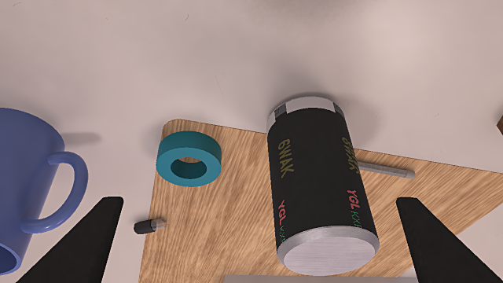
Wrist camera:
nearer jaws the can at (317, 190) vs the mug at (31, 182) = can
remaining fingertip advance to the plug at (149, 226) (m) = 0.149
the pencil at (386, 170) side-to-side offset relative to the gripper (m) = 0.126 right
